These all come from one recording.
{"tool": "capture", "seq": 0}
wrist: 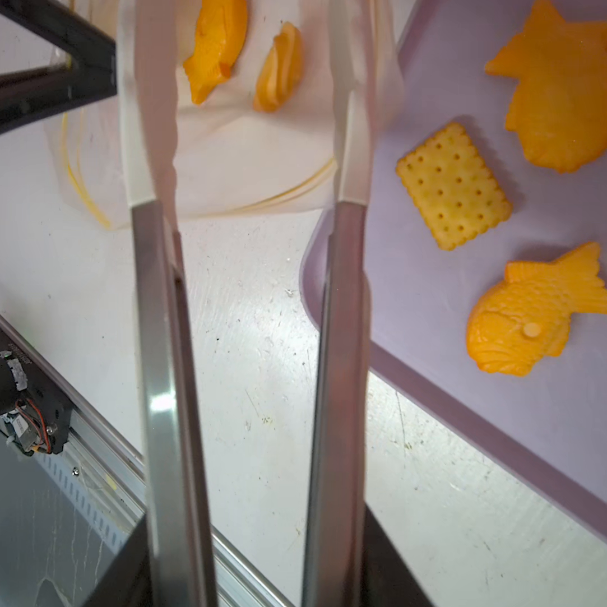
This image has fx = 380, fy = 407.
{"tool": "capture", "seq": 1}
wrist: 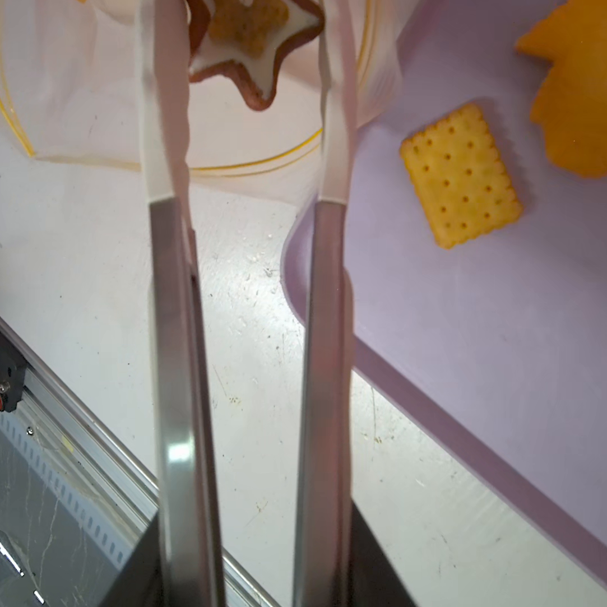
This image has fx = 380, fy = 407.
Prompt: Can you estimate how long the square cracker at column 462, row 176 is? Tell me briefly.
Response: Maybe 49 millimetres.

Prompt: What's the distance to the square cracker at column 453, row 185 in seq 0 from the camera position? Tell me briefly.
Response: The depth is 178 millimetres.

